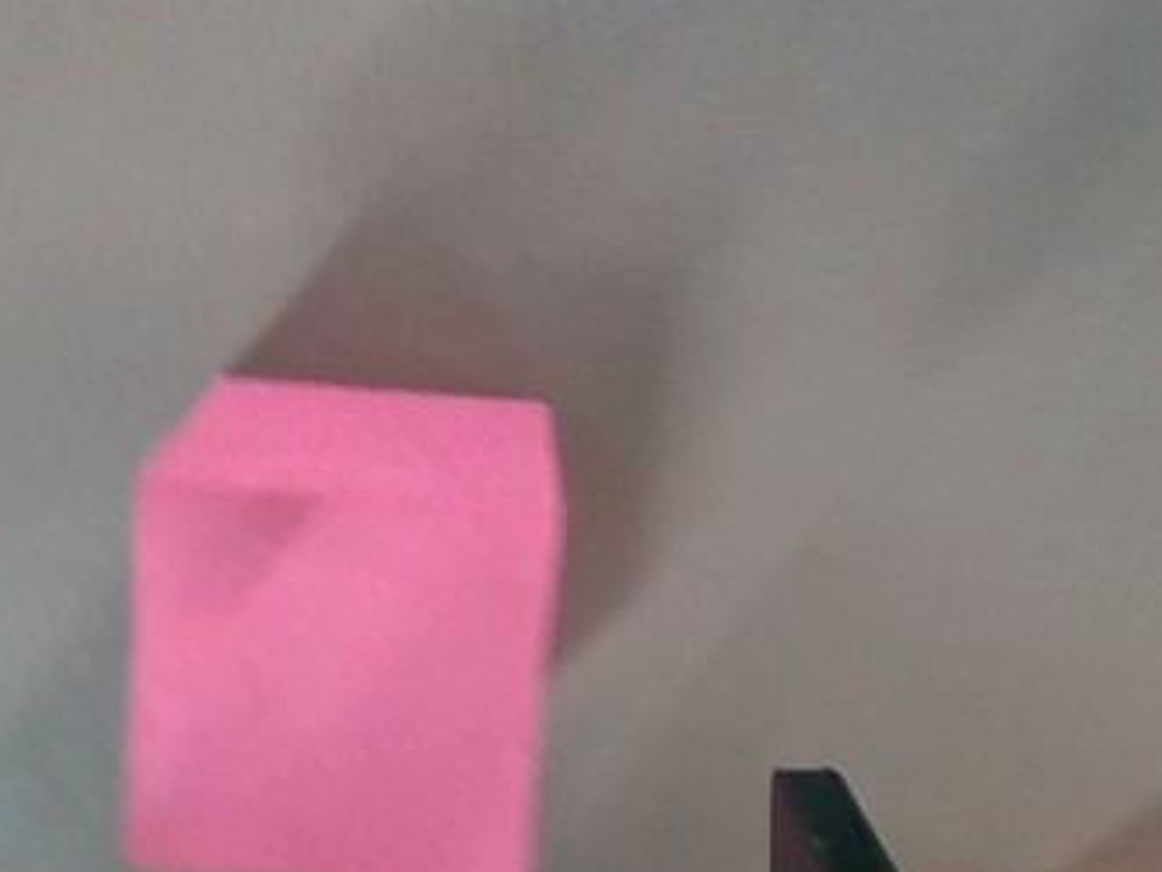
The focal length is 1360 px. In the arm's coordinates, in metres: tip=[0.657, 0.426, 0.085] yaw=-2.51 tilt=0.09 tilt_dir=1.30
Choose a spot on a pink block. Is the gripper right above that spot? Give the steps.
Pink block: at (351, 548)
Spot straight below the gripper: (396, 706)
Offset right in the picture: about -0.005 m
Offset up in the picture: about 0.024 m
Picture right, in the arm's axes = (cos(yaw), sin(yaw)) = (cos(-2.51), sin(-2.51)) = (-0.807, -0.590)
Picture up, in the arm's axes = (-sin(yaw), cos(yaw)) = (0.590, -0.807)
Move = offset right * picture right + offset up * picture up = -0.005 * (-0.807, -0.590) + 0.024 * (0.590, -0.807) = (0.018, -0.016) m
New position = tip + move = (0.657, 0.426) + (0.018, -0.016) = (0.675, 0.410) m
Length of the move = sqrt(0.018^2 + (-0.016)^2) = 0.024 m
Lined up (within 0.02 m)? 0.024 >= 0.02, so no
